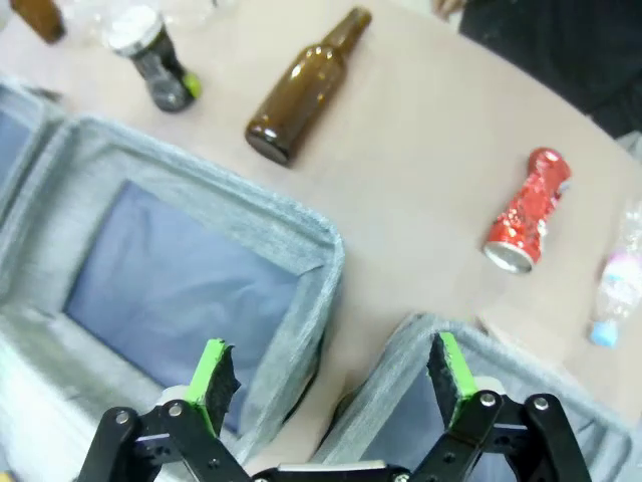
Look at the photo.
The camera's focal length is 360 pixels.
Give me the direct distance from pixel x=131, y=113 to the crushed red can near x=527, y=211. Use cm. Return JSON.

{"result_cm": 43.4}

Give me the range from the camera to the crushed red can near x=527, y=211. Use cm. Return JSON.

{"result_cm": 29.8}

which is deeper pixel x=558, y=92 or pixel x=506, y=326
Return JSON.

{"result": "pixel x=558, y=92"}

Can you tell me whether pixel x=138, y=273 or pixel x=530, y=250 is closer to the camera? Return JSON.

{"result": "pixel x=530, y=250"}

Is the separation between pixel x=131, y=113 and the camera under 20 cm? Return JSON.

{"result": false}

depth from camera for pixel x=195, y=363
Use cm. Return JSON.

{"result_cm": 32.0}

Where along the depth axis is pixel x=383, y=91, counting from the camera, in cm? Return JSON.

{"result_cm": 35.8}

